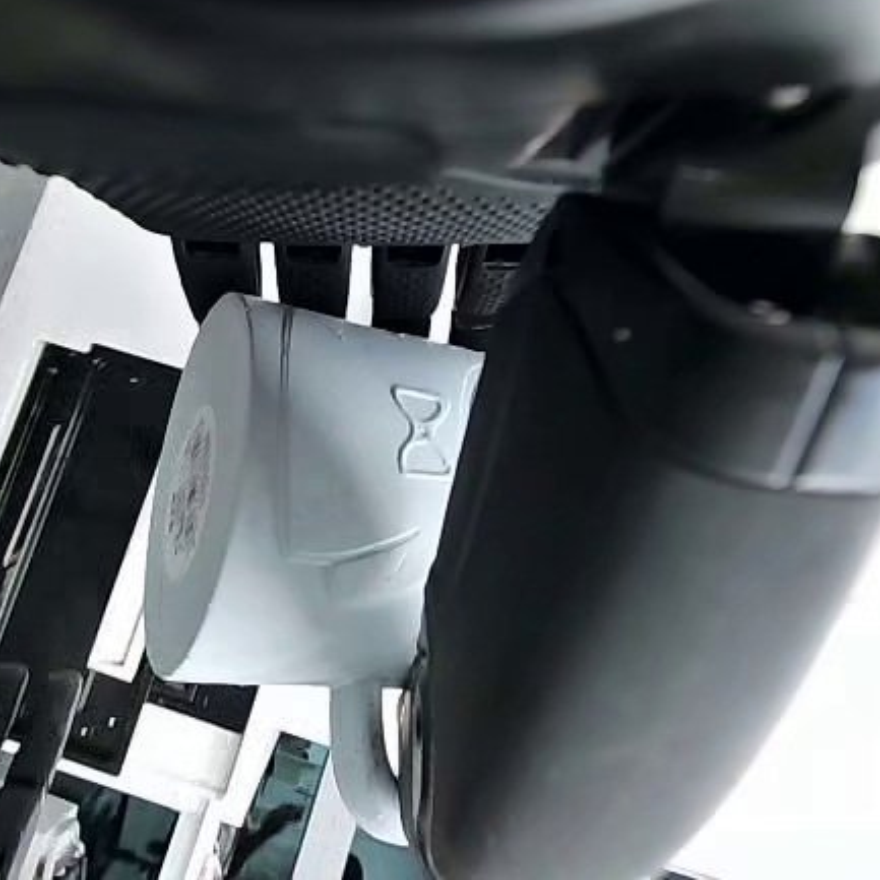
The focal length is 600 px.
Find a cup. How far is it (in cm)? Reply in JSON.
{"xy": [295, 494], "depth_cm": 8.8}
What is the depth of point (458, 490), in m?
0.062
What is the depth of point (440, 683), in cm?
6.5
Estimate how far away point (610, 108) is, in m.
0.046
